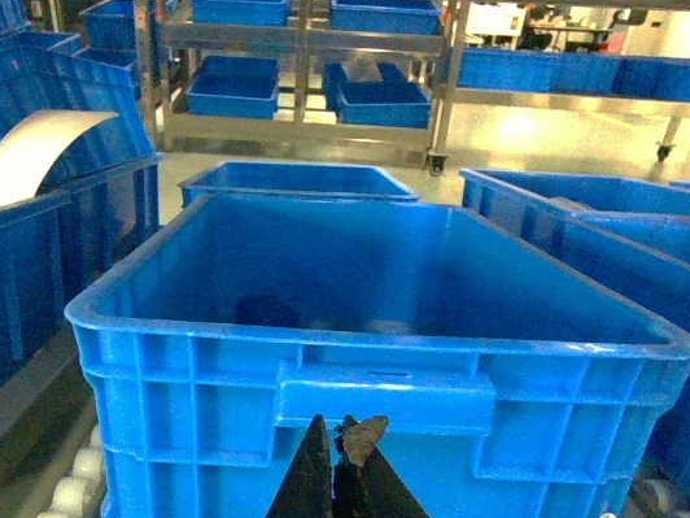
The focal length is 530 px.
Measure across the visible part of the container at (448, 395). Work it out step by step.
Real size ≈ 29.9 cm
Endpoints: (88, 378), (669, 407)
Apparent size = sqrt((669 - 88)^2 + (407 - 378)^2) = 582 px
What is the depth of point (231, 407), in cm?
26.7
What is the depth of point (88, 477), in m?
0.40
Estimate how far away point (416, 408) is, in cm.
24.7
